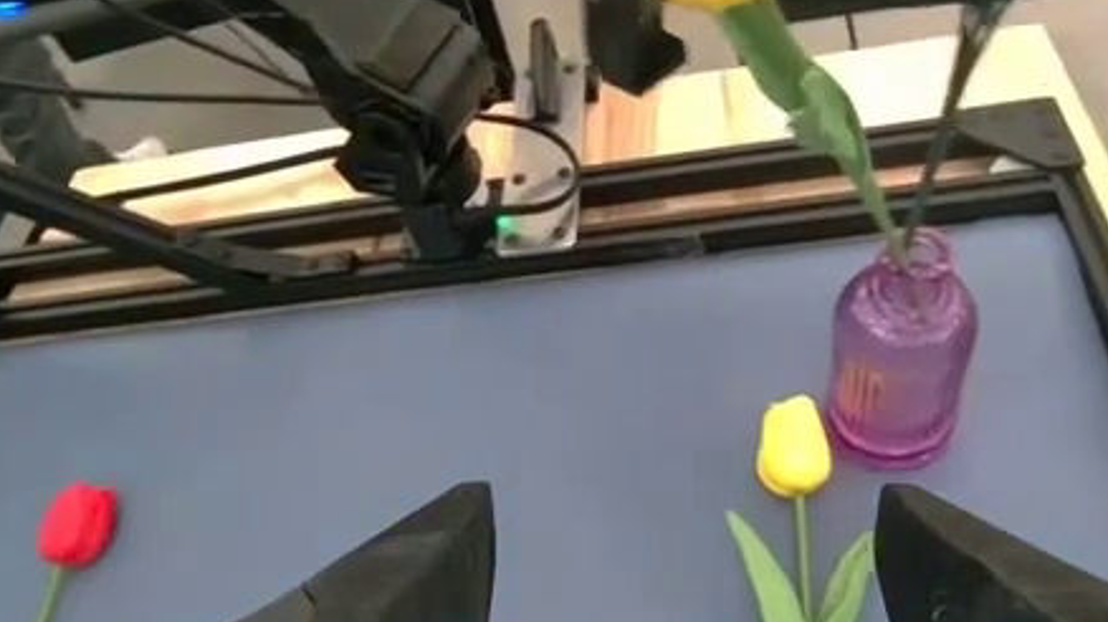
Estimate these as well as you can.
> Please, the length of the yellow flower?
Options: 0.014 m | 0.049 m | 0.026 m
0.049 m
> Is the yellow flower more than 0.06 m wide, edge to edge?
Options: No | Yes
No
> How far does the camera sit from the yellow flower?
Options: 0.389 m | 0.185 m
0.389 m
